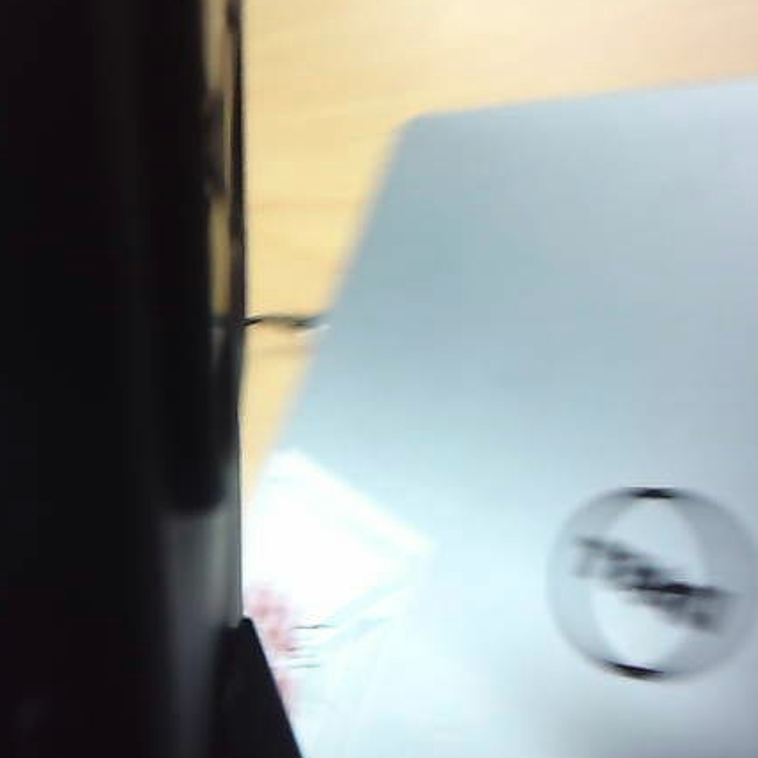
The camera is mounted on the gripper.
| the silver laptop forward distance from tips along the tool axis (cm) | 8 |
| the silver laptop left or right of hand | right |
